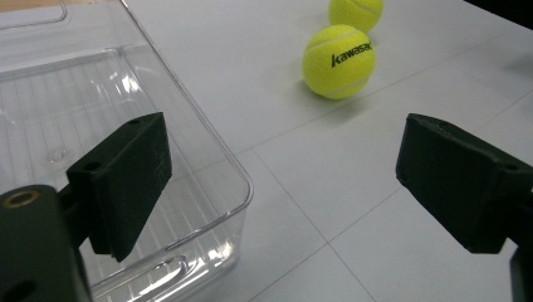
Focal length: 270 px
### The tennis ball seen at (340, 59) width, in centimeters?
6.2 cm

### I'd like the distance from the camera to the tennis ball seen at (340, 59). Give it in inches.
8.9 in

